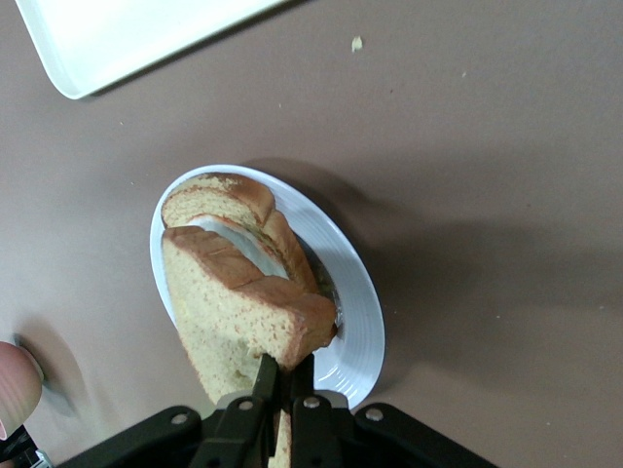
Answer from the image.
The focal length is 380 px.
Q1. Point (183,335) and point (515,71): distance, in cm?
A1. 20.7cm

Q2. which one is more distant the slice at pixel (235,302) or point (371,334)
If it isn't there, say "can't see it".
A2. Point (371,334)

Q3. Quick check: how far is point (523,204) from point (266,36), in cm?
A3. 17.9cm

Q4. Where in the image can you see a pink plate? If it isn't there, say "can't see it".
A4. can't see it

Q5. Point to a plate, then give the depth in cm. If it isn't there, say "can't see it".
A5. (358,326), 24.0cm

